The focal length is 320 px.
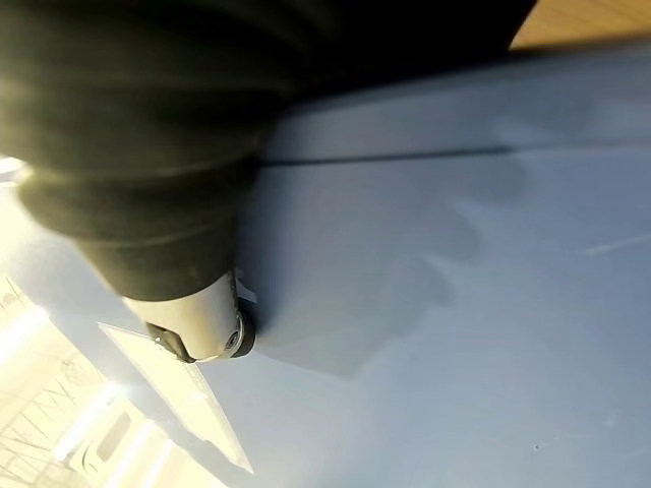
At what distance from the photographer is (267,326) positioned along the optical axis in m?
0.105

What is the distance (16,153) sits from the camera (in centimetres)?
5.2

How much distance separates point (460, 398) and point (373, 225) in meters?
0.055

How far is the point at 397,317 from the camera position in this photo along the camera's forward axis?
7.7cm

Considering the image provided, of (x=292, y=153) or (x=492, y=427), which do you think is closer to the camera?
(x=292, y=153)

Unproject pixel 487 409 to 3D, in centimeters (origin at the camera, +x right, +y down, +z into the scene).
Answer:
(4.6, 3.8, 8.3)

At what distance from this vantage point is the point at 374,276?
0.072 metres

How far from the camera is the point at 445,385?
0.084 m

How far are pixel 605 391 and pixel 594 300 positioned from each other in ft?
0.081

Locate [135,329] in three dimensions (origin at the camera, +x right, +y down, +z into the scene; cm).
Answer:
(-8.1, 3.2, 15.0)

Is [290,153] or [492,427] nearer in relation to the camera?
[290,153]

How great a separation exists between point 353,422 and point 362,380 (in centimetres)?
3.2

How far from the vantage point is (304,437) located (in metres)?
0.156

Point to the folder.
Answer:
[458, 284]

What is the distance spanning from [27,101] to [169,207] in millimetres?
25

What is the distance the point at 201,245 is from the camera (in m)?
0.073

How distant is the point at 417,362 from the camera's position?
0.083 meters

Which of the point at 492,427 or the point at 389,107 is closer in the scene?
the point at 389,107
